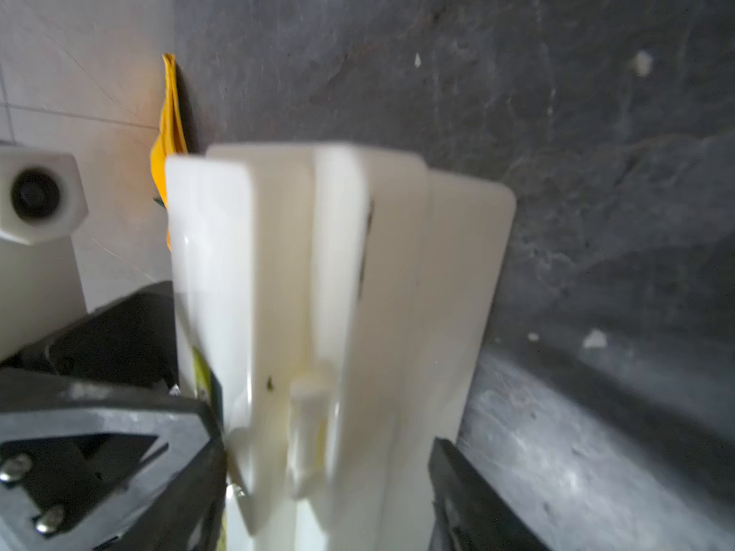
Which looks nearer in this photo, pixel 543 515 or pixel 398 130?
pixel 543 515

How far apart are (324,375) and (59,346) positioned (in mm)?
113

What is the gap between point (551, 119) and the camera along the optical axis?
0.323 ft

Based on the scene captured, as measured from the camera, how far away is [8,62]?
0.328 metres

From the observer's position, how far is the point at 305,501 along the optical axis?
80 mm

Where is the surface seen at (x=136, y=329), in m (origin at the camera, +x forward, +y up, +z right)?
(0.148, -0.026, -0.119)

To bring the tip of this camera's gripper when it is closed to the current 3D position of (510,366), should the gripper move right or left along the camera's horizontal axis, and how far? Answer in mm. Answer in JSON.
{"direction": "right", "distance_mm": 58}

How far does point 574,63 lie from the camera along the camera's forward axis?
0.093 m

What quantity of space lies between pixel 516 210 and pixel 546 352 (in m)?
0.044

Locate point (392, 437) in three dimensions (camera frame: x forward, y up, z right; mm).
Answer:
(94, -46, 7)

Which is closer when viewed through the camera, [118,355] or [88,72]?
[118,355]

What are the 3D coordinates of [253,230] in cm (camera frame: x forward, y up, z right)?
(6.1, 0.9, -2.4)

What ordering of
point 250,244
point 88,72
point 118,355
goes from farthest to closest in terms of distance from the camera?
point 88,72, point 118,355, point 250,244

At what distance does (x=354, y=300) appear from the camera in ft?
0.216

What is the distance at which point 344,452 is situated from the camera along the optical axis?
0.259 ft

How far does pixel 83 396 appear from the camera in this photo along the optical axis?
0.281ft

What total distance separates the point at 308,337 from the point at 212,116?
0.311 metres

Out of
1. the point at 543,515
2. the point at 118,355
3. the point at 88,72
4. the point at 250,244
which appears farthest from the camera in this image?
the point at 88,72

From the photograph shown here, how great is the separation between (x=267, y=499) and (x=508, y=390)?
8.6 cm

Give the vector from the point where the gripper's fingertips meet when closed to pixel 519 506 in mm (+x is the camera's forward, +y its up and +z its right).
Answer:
(22, -27, 63)

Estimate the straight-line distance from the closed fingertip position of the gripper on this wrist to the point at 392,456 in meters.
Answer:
0.016

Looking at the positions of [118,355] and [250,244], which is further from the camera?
[118,355]

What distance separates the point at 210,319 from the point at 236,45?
0.253m

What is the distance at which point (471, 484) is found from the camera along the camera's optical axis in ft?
0.246

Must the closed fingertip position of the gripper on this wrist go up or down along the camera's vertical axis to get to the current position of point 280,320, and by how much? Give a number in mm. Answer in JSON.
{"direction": "up", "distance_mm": 42}

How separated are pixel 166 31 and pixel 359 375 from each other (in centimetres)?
54.3

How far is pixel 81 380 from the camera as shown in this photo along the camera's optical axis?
9.4 centimetres
